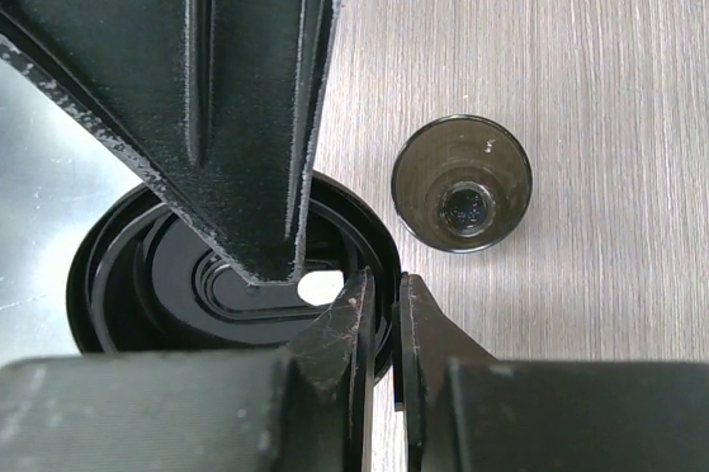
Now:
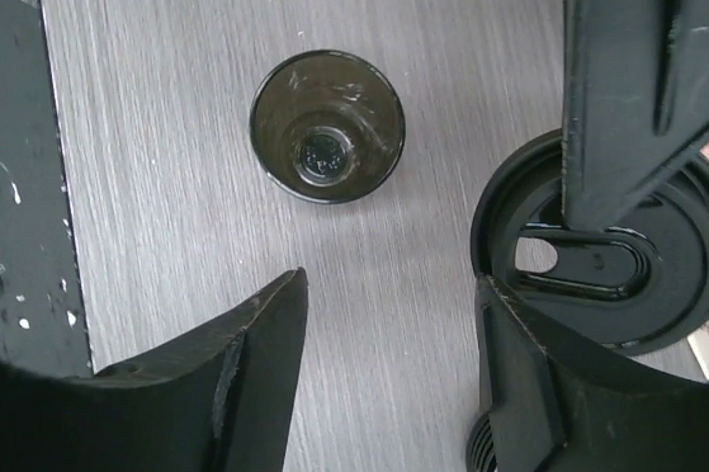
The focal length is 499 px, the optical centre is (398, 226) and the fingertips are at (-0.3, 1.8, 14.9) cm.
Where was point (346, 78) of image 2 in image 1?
[483, 139]
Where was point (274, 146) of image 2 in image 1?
[418, 199]
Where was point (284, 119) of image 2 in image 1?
[429, 176]
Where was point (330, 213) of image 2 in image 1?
[462, 263]
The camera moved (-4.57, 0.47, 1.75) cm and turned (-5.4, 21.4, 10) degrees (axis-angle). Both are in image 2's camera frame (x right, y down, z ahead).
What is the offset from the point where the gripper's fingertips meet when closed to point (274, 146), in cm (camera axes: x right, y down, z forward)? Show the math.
Same point in image 1: (418, 199)
Lens distortion: small
Without the rotation = (418, 199) rotated by (5.4, -21.4, -10) degrees = (215, 162)
Parallax in x = 215 - 274 = -59 px
Pixels from centre = 215 - 398 = -183 px
Depth = (focal length * move right - pixels from centre * move ahead) / parallax = (499 * (-4.57) - (-183) * 1.75) / (-59) = (-2280.43 - (-320.25)) / (-59) = -1960.18 / (-59) = 33.2 cm
Right of the camera = (x - centre x) * depth / focal length = (274 - 398) * 33.2 / 499 = -8.3 cm
Down from the camera = (y - centre y) * depth / focal length = (146 - 226) * 33.2 / 499 = -5.3 cm
From the fingertips = (right, down, depth) - fingertips = (-8.3, -5.3, 33.2) - (-0.3, 1.8, 14.9) = (-8.0, -7.1, 18.3) cm
Between the fingers? no
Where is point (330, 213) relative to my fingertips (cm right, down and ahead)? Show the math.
Same point in image 1: (462, 263)
Lens distortion: small
Without the rotation = (462, 263) rotated by (5.4, -21.4, -10) degrees = (275, 221)
Parallax in x = 275 - 330 = -55 px
Pixels from centre = 275 - 398 = -123 px
Depth = (focal length * move right - pixels from centre * move ahead) / parallax = (499 * (-4.57) - (-123) * 1.75) / (-55) = (-2280.43 - (-215.25)) / (-55) = -2065.18 / (-55) = 37.5 cm
Right of the camera = (x - centre x) * depth / focal length = (330 - 398) * 37.5 / 499 = -5.1 cm
Down from the camera = (y - centre y) * depth / focal length = (213 - 226) * 37.5 / 499 = -1.0 cm
From the fingertips = (right, down, depth) - fingertips = (-5.1, -1.0, 37.5) - (-0.3, 1.8, 14.9) = (-4.8, -2.8, 22.6) cm
Between the fingers? no
